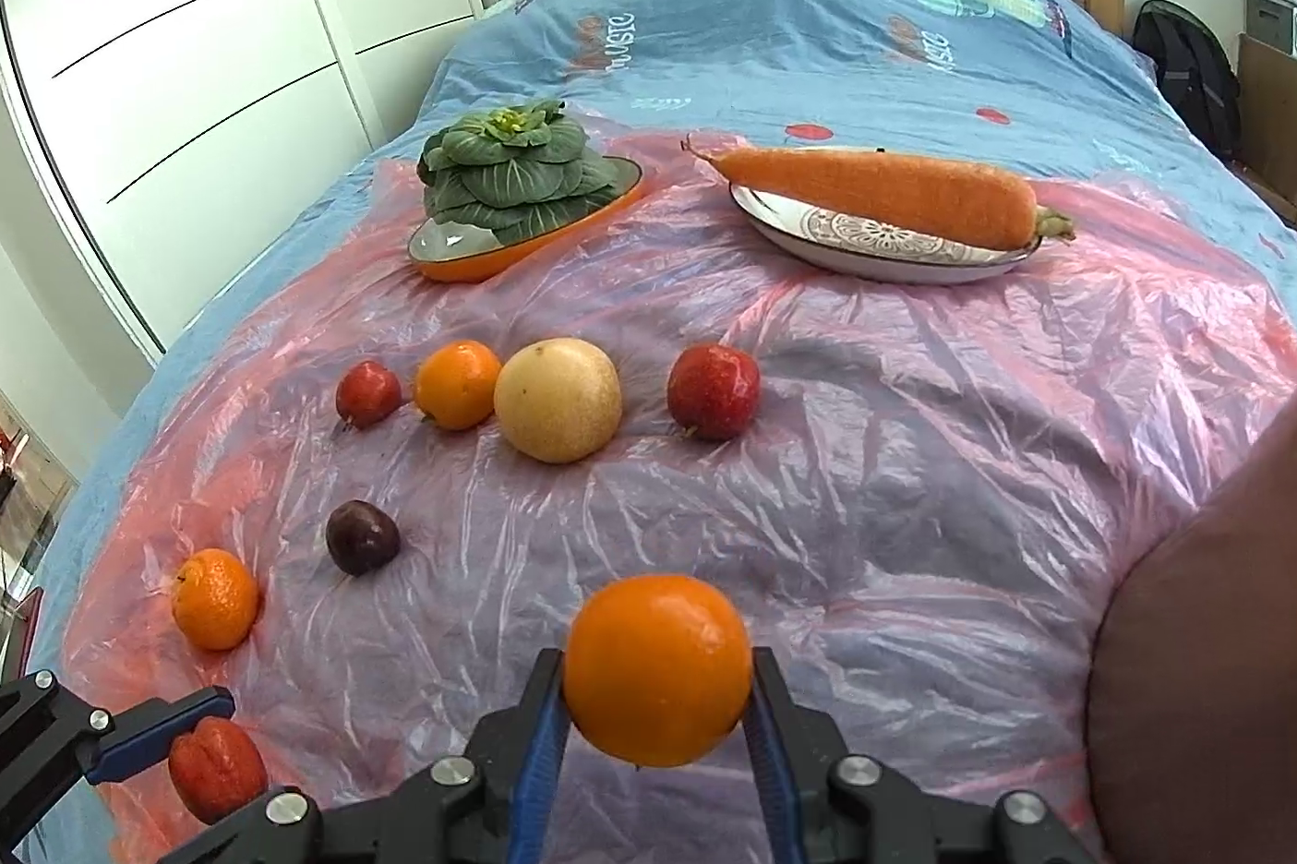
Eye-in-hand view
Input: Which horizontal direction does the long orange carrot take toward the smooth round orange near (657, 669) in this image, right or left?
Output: left
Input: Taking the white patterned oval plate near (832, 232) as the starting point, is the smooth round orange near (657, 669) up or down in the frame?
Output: down
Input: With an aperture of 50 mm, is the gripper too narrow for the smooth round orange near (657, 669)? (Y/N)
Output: N
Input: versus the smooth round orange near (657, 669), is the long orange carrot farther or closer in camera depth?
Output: farther
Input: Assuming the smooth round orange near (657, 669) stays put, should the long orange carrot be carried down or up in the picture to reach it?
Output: down
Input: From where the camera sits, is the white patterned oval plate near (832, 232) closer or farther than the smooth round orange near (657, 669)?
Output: farther
